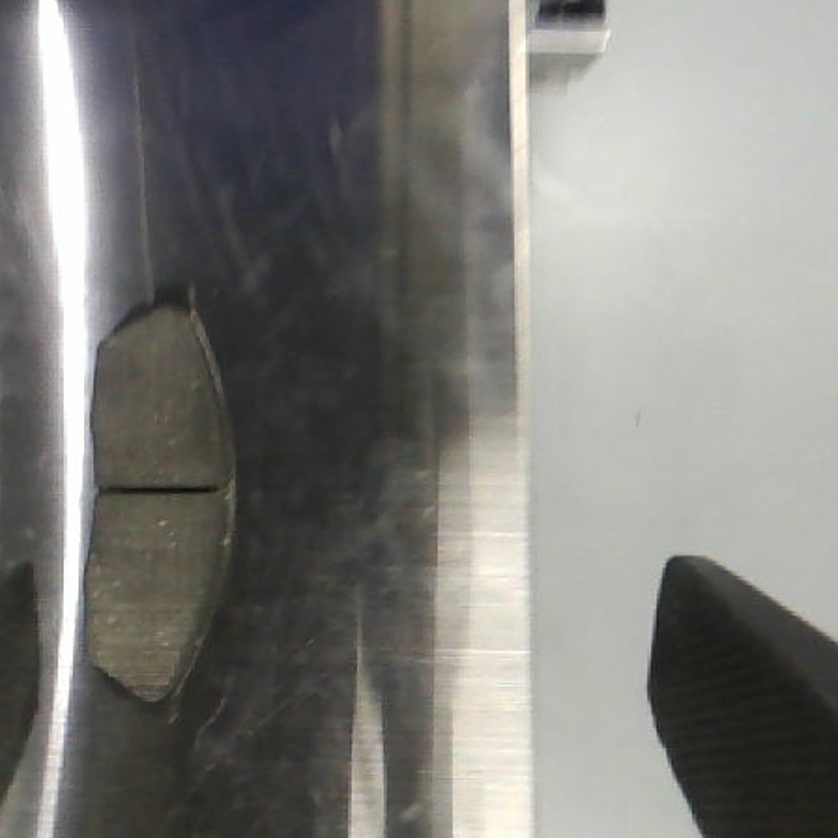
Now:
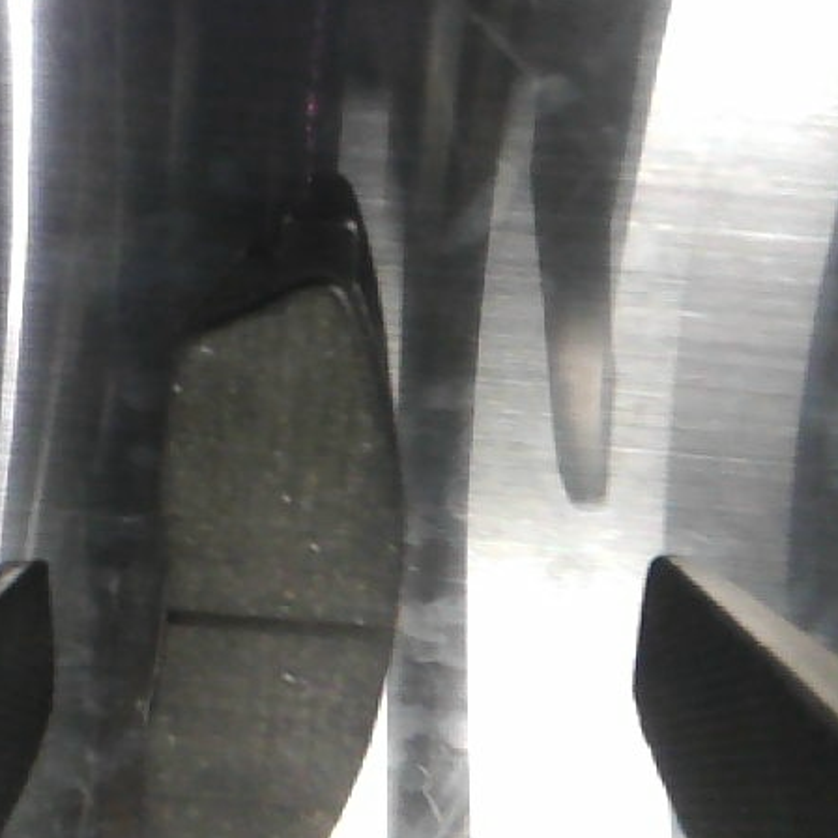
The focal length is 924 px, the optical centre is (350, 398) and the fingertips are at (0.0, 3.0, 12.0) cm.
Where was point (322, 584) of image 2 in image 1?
[177, 464]
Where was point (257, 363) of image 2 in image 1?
[137, 347]
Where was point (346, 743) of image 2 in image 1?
[197, 563]
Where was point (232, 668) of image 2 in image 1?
[131, 519]
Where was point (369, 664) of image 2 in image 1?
[206, 511]
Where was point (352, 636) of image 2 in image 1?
[195, 494]
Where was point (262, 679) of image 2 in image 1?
[148, 525]
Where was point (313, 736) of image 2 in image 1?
[177, 559]
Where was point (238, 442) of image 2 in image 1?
[130, 388]
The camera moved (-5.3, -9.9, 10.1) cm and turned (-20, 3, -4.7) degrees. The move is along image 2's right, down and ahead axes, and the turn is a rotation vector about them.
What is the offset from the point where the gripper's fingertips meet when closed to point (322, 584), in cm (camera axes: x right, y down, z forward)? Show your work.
Match in image 1: (177, 464)
Lens distortion: small
Corrected for the turn = (177, 464) rotated by (20, -3, 4.7) degrees = (127, 116)
Parallax in y = 116 - 584 = -468 px
Pixels from centre = 116 - 398 = -282 px
Depth = (focal length * move down - pixels from centre * move ahead) / parallax = (924 * (-9.9) - (-282) * 10.1) / (-468) = (-9147.6 - (-2848.2)) / (-468) = -6299.4 / (-468) = 13.5 cm
Right of the camera = (x - centre x) * depth / focal length = (322 - 350) * 13.5 / 924 = -0.4 cm
Down from the camera = (y - centre y) * depth / focal length = (584 - 398) * 13.5 / 924 = 2.7 cm
From the fingertips = (right, down, depth) - fingertips = (-0.4, 2.7, 13.5) - (0.0, 3.0, 12.0) = (-0.4, -0.3, 1.5) cm
If I closed now, would that point be between the fingertips? maybe
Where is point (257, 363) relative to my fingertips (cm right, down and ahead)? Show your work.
Match in image 1: (137, 347)
Lens distortion: small
Corrected for the turn = (137, 347) rotated by (20, -3, 4.7) degrees = (83, -23)
Parallax in y = -23 - 363 = -386 px
Pixels from centre = -23 - 398 = -421 px
Depth = (focal length * move down - pixels from centre * move ahead) / parallax = (924 * (-9.9) - (-421) * 10.1) / (-386) = (-9147.6 - (-4252.1)) / (-386) = -4895.5 / (-386) = 12.7 cm
Right of the camera = (x - centre x) * depth / focal length = (257 - 350) * 12.7 / 924 = -1.3 cm
Down from the camera = (y - centre y) * depth / focal length = (363 - 398) * 12.7 / 924 = -0.5 cm
From the fingertips = (right, down, depth) - fingertips = (-1.3, -0.5, 12.7) - (0.0, 3.0, 12.0) = (-1.3, -3.5, 0.7) cm
If I closed now, would that point be between the fingertips? no
